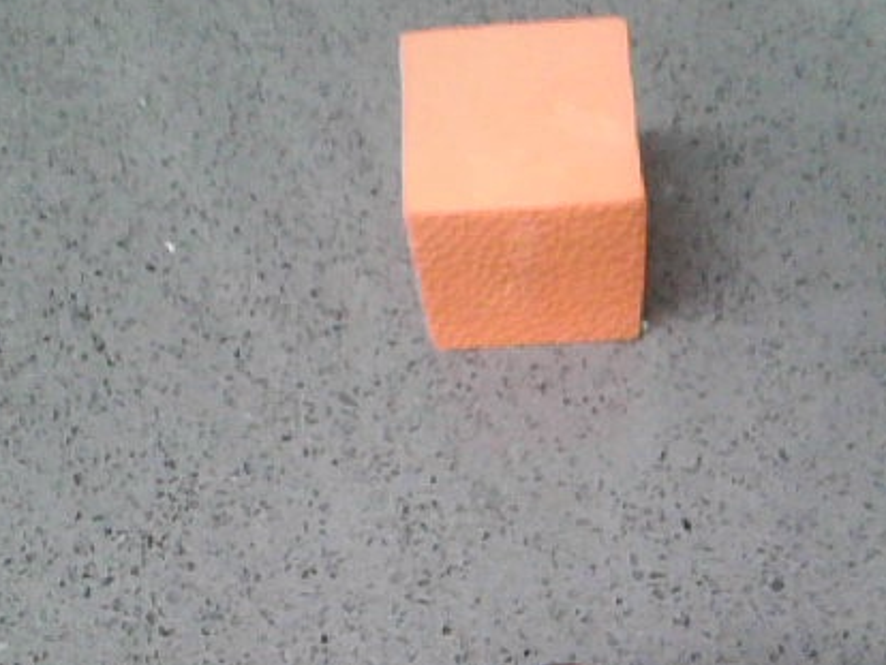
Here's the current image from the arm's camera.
the orange cube @ (527, 202) width - 5.6 cm
the orange cube @ (527, 202) distance to camera - 24.9 cm
physical length of the orange cube @ (527, 202) - 8.3 cm
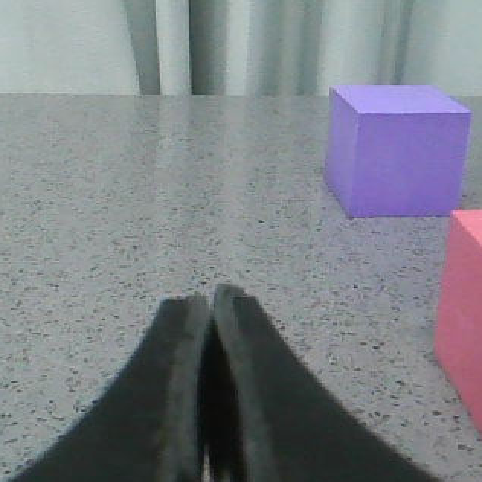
the purple cube @ (397, 142) width - 7.8 cm
the purple cube @ (397, 142) distance to camera - 39.5 cm
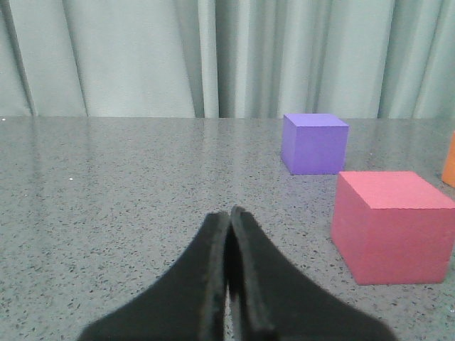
the purple cube @ (315, 138) distance to camera - 39.5 cm
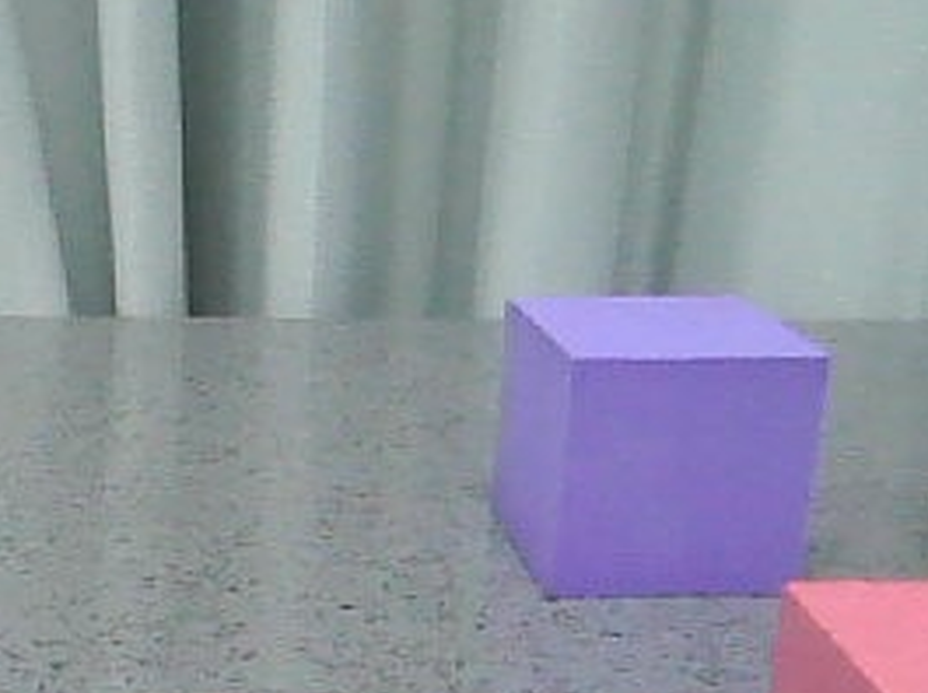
the purple cube @ (660, 418) distance to camera - 39.4 cm
